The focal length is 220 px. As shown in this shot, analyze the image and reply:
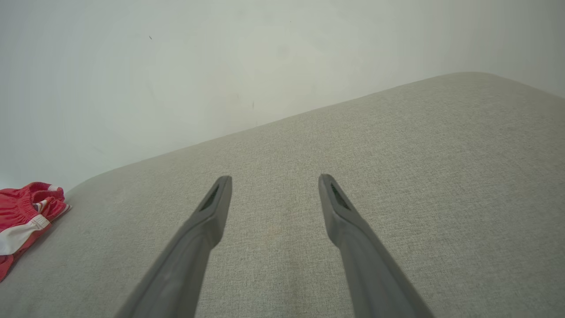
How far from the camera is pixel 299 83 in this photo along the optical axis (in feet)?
1.941

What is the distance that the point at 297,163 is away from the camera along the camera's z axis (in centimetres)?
29.6

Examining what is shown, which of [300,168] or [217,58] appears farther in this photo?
[217,58]

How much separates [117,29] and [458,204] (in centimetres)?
78.3

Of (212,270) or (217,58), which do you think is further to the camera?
(217,58)

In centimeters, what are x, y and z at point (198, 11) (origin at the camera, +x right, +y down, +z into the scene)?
(-20.3, -39.7, 50.2)

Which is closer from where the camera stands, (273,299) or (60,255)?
(273,299)

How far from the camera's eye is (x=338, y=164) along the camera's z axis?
269 mm

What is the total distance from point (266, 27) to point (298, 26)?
0.253 feet

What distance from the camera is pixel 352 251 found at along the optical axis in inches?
2.83

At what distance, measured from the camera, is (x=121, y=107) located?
641 mm

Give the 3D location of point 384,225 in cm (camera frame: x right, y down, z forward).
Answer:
(9.2, 4.5, 19.3)

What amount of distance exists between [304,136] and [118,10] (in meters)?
0.579

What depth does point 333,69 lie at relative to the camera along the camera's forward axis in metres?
0.568

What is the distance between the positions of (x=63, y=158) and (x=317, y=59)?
955 millimetres

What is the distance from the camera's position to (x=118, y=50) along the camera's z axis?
0.552 meters

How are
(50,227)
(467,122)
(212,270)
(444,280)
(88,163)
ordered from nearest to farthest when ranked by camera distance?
1. (444,280)
2. (212,270)
3. (467,122)
4. (50,227)
5. (88,163)

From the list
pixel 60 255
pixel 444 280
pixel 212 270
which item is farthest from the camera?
pixel 60 255

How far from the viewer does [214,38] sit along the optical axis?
0.534 metres

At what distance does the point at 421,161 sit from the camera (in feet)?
0.768

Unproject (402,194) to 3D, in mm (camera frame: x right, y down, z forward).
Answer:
(119, 18, 210)

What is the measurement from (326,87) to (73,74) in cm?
72.9

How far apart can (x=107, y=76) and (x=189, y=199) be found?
56.2 centimetres
